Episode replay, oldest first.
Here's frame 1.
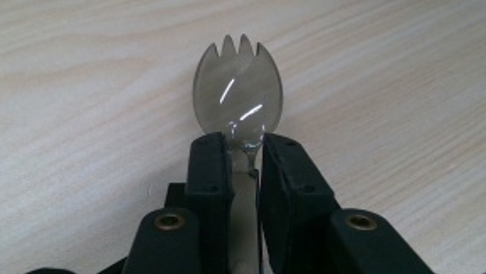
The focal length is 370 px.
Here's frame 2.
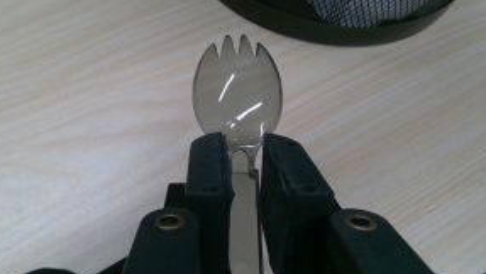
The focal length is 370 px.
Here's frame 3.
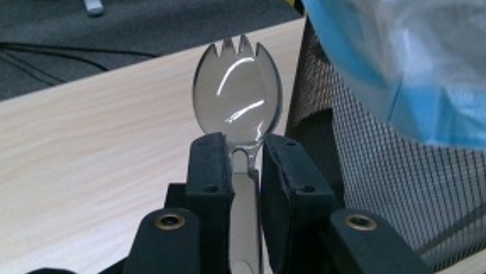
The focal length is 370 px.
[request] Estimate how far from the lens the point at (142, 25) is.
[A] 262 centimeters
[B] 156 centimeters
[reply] B
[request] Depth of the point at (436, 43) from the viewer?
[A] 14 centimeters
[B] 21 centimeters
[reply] A
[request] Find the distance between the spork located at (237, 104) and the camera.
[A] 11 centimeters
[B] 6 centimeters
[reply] A
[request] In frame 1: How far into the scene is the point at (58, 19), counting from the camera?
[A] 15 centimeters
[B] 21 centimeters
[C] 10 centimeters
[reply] A
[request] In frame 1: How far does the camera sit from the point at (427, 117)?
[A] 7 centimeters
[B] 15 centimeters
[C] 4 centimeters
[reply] B
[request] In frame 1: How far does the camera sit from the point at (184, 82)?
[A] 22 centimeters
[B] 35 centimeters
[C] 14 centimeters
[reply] C
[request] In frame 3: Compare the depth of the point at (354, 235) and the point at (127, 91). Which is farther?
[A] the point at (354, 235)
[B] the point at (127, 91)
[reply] B
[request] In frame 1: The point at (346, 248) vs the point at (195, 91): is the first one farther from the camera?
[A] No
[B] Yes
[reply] A
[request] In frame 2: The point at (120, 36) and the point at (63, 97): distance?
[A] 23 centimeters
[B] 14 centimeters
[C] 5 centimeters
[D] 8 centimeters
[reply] C
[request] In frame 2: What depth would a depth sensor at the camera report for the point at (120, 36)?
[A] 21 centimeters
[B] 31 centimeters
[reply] A
